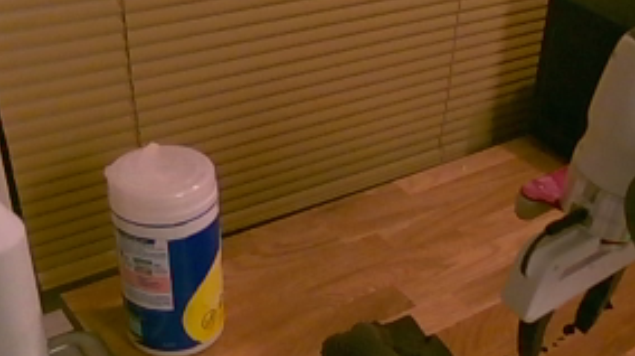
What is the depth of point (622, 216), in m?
0.735
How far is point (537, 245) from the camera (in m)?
0.727
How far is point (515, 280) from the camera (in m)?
0.763
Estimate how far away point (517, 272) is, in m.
0.759
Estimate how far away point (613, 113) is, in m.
0.693
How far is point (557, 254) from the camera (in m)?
0.737
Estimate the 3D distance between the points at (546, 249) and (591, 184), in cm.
6.5
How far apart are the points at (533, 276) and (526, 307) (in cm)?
3.1
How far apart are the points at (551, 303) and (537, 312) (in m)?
0.017
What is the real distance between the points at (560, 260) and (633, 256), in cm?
13.5
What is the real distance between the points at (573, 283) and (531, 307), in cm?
5.0
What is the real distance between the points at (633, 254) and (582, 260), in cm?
8.9
